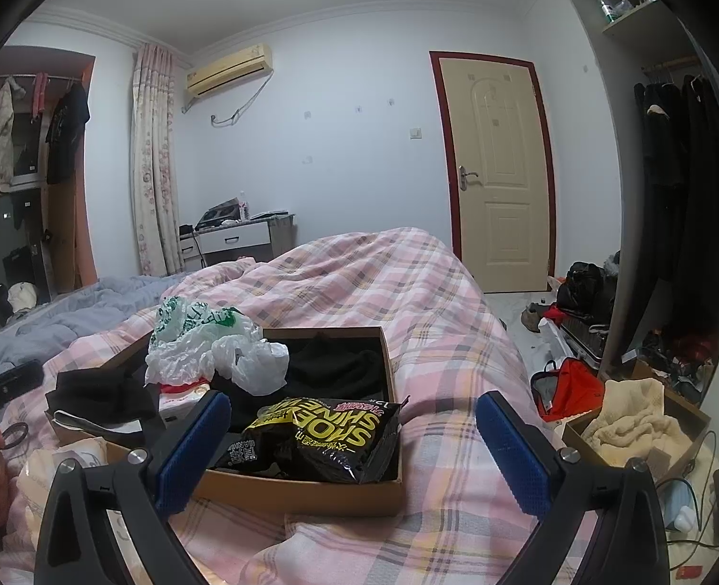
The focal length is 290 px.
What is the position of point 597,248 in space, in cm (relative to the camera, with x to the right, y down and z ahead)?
(151.0, -30.3, 139.9)

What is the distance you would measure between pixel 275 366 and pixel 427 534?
0.558 ft

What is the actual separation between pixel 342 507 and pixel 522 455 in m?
0.106

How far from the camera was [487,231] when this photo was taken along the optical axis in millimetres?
2055

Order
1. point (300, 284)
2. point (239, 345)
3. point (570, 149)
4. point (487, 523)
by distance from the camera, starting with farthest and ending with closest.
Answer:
point (570, 149) → point (300, 284) → point (239, 345) → point (487, 523)

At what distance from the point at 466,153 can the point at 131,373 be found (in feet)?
7.368

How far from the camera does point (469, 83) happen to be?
170.5 cm

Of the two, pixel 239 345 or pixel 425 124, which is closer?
pixel 239 345

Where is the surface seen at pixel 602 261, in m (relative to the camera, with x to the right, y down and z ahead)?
(1.510, -0.219, 1.364)

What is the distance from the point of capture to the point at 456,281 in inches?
22.77

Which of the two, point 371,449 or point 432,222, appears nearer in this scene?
point 371,449

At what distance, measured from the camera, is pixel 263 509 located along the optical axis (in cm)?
13.5

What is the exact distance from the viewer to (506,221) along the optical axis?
2009mm

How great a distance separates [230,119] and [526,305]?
2.736 m

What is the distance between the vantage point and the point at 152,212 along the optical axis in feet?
5.173

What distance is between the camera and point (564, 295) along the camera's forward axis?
102.7 cm

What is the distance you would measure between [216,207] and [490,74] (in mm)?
2423

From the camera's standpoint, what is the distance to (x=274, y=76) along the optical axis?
183.9cm

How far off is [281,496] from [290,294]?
15.39 inches

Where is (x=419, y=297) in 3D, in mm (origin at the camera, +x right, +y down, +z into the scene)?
(105, 9, 509)

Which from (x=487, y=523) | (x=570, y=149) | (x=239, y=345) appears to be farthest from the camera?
(x=570, y=149)

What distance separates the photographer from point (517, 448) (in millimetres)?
71
